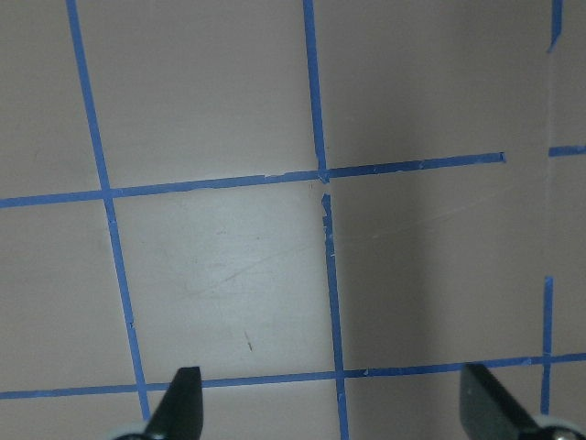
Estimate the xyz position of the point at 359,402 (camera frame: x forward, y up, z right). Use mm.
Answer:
(513, -219, 77)

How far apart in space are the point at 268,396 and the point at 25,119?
0.418 meters

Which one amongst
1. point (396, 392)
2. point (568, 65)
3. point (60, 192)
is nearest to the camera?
point (568, 65)

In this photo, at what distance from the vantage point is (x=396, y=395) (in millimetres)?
509

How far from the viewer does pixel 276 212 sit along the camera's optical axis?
469mm

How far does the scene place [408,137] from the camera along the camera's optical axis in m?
0.447

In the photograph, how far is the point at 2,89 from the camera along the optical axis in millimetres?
452

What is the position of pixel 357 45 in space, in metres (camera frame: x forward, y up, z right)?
(0.431, 0.179, 0.063)

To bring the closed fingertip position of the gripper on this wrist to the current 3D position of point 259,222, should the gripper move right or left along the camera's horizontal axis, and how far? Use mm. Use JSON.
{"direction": "left", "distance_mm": 52}

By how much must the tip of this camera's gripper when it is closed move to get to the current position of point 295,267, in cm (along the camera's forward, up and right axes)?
(32.1, 0.6, -1.3)

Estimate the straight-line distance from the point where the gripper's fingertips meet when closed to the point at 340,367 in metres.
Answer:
0.365

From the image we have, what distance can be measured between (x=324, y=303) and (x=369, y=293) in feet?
0.172

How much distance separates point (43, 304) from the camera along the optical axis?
50.1cm

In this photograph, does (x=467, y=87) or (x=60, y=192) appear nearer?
(x=467, y=87)

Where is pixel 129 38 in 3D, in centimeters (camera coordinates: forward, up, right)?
(43.7, 18.8, -17.1)

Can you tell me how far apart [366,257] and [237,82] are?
23.4cm

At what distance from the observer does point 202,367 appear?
51.1 cm

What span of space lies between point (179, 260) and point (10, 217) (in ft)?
0.645

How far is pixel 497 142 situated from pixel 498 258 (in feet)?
0.418

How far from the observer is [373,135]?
44.9cm

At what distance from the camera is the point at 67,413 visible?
1.738ft

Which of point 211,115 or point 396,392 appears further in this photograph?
point 396,392

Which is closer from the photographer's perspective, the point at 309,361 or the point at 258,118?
the point at 258,118

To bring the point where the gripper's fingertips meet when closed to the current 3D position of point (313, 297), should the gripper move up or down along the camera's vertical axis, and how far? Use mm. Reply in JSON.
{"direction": "down", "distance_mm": 30}

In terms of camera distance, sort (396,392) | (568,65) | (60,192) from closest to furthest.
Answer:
(568,65) → (60,192) → (396,392)

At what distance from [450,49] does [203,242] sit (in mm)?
330

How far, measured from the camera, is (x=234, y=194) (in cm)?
46.7
